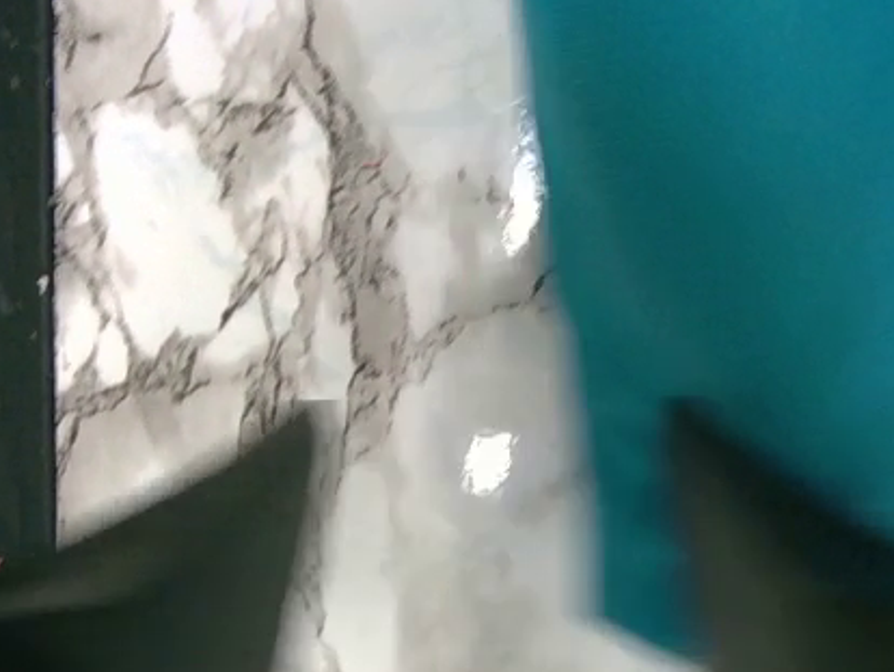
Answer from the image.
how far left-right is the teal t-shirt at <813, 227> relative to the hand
5.5 cm to the right

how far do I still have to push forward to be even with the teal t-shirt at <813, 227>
2.2 cm

